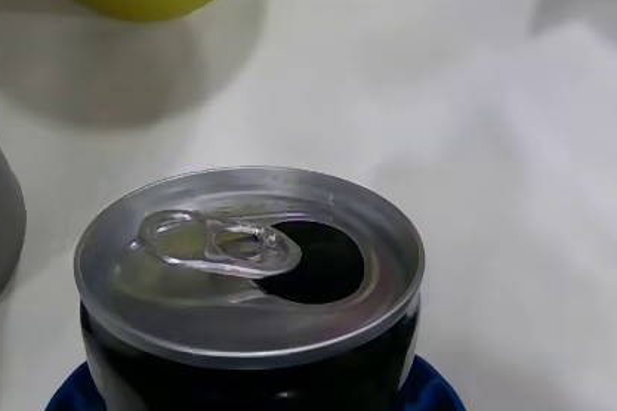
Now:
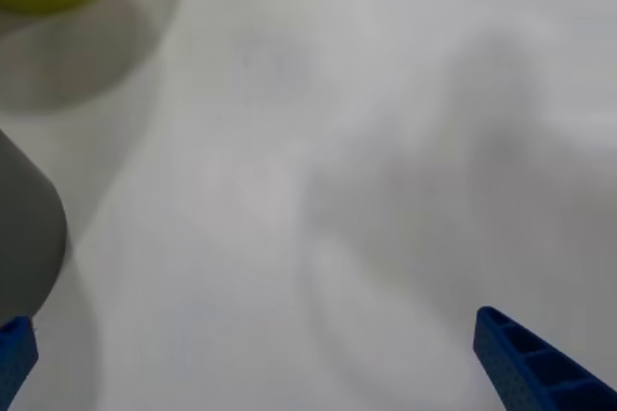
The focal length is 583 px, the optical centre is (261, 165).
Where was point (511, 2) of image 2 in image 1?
[581, 231]
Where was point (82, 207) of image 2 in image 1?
[43, 246]
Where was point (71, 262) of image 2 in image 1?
[5, 304]
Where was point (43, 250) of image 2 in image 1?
out of view
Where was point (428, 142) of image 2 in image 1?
[437, 348]
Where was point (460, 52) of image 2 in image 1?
[509, 262]
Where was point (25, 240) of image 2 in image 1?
out of view
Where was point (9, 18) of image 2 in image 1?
out of view
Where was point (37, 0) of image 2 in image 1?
out of view
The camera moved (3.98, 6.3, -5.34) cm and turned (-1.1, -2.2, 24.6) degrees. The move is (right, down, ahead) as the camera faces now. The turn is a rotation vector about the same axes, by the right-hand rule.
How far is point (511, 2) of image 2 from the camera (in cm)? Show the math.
In image 1: (581, 231)
Lens distortion: small
With the camera's turn undone = (581, 231) rotated by (1.1, 2.2, -24.6) degrees = (606, 74)
Shift in x = 606 - 511 = 95 px
Pixels from centre = 606 - 261 = 345 px
Depth = (focal length · move right - pixels from centre · move ahead) / shift = (583 · 3.98 - 345 · (-5.34)) / 95 = (2320.34 - (-1842.3)) / 95 = 4162.64 / 95 = 43.8 cm
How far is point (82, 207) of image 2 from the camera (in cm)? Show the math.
In image 1: (43, 246)
Lens distortion: small
With the camera's turn undone = (43, 246) rotated by (1.1, 2.2, -24.6) degrees = (118, 311)
Shift in y = 311 - 207 = 104 px
Pixels from centre = 311 - 165 = 146 px
Depth = (focal length · move down - pixels from centre · move ahead) / shift = (583 · 6.3 - 146 · (-5.34)) / 104 = (3672.9 - (-779.64)) / 104 = 4452.54 / 104 = 42.8 cm
